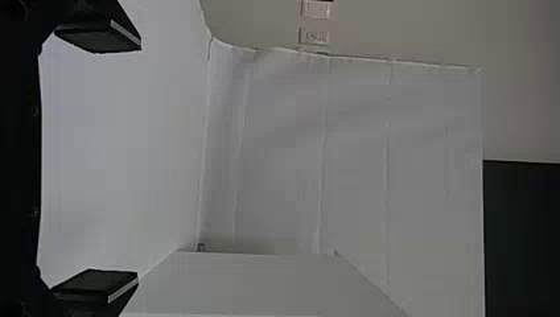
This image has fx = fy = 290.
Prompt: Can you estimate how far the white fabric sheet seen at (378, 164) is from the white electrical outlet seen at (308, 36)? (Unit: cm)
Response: 58.9 cm

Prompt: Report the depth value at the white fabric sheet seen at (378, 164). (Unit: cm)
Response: 99.0 cm

